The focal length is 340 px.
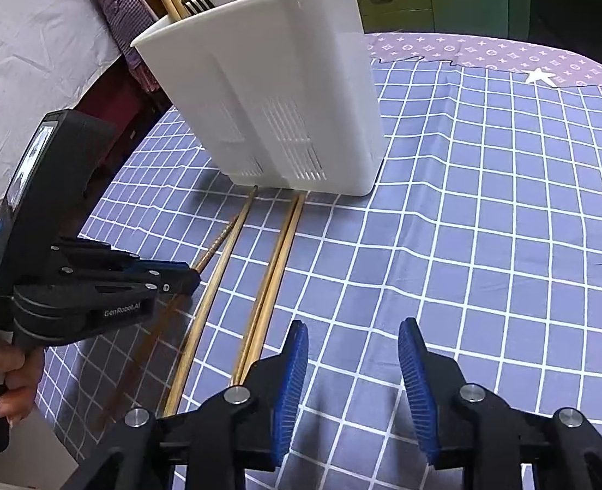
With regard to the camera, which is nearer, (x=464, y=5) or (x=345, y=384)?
(x=345, y=384)

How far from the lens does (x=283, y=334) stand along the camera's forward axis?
8.24 inches

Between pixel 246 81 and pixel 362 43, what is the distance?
0.071 m

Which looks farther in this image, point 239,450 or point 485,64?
point 485,64

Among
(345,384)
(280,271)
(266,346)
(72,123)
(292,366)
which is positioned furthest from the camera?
(280,271)

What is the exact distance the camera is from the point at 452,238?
20.2 centimetres

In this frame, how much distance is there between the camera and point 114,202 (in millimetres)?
377

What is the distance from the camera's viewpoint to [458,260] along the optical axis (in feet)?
0.634

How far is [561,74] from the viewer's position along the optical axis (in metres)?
0.250

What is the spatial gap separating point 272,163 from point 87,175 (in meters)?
0.142

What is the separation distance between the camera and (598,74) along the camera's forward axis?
9.14 inches

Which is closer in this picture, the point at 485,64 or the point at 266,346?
the point at 266,346

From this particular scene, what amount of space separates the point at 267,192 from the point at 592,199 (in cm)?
26.1

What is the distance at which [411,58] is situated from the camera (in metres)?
0.332

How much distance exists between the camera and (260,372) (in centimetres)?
9.0

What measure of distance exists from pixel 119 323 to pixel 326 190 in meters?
0.174

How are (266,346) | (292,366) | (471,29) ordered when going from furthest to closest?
(471,29)
(266,346)
(292,366)

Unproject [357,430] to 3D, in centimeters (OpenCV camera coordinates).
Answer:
(2.8, 10.2, 16.3)

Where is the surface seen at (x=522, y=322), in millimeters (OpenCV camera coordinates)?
(125, 45, 159)

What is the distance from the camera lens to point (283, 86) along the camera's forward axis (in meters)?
0.172

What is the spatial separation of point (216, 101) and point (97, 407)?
264 millimetres

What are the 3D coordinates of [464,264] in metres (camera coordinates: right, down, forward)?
(0.101, 0.012, 0.190)

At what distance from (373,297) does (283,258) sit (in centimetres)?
7.1
